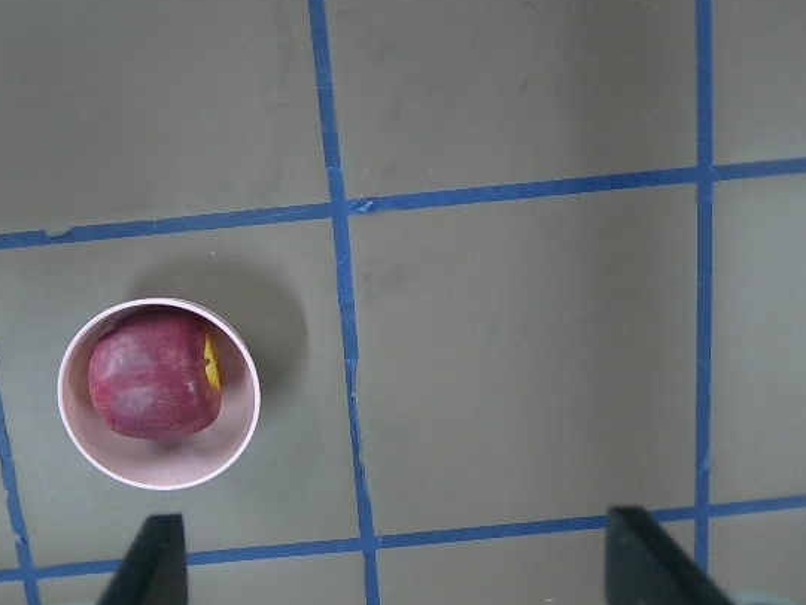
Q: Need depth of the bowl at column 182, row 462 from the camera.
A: About 43.9 centimeters.
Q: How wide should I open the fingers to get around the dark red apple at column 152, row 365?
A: About 7.2 centimeters.
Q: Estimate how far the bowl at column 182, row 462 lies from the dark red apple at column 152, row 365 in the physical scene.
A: About 8.3 centimeters.
